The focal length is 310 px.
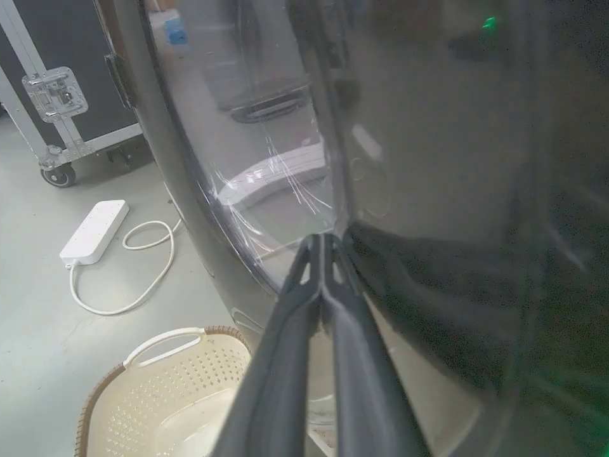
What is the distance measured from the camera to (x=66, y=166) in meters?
1.08

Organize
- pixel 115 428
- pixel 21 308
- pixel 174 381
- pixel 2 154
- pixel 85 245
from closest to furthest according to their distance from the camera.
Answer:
pixel 115 428 → pixel 174 381 → pixel 21 308 → pixel 85 245 → pixel 2 154

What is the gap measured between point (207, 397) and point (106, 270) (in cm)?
46.6

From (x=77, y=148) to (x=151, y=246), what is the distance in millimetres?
426

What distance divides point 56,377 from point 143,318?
0.594 feet

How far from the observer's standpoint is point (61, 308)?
2.363 ft

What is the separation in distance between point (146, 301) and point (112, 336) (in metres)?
0.10

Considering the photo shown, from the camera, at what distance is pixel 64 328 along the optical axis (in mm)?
681

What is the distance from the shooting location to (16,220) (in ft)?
3.24

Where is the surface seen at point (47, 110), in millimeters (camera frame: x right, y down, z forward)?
(-718, -329, 858)

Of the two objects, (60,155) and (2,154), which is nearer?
(60,155)

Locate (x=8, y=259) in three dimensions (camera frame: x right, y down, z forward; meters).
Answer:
(-0.822, 0.085, 0.854)

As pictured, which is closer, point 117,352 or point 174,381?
point 174,381

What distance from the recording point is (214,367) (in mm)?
527

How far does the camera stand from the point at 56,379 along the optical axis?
1.950 ft

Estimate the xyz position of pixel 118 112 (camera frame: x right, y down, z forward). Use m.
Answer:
(-0.588, -0.368, 0.982)

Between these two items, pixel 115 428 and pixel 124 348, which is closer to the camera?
pixel 115 428

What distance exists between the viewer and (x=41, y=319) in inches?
27.58

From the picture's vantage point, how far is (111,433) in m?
0.42

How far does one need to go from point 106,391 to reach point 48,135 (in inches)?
32.32

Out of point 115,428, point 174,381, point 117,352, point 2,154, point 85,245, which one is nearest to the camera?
point 115,428

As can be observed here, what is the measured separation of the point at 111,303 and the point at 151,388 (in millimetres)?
323

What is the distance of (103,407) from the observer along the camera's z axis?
0.42m
